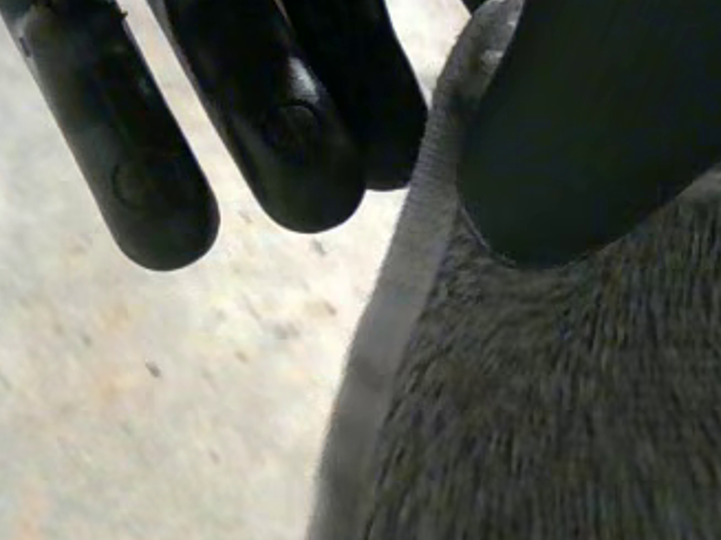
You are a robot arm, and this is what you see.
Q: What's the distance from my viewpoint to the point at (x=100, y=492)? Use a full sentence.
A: The camera sees the point at (x=100, y=492) at a depth of 0.621 metres.
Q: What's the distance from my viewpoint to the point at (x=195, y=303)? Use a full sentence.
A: The camera sees the point at (x=195, y=303) at a depth of 0.711 metres.
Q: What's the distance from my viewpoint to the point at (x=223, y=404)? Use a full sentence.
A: The camera sees the point at (x=223, y=404) at a depth of 0.660 metres.
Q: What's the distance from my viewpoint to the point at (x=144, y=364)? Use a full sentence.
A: The camera sees the point at (x=144, y=364) at a depth of 0.679 metres.
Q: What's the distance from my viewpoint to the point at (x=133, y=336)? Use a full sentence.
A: The camera sees the point at (x=133, y=336) at a depth of 0.693 metres.
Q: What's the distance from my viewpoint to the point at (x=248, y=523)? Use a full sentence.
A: The camera sees the point at (x=248, y=523) at a depth of 0.609 metres.
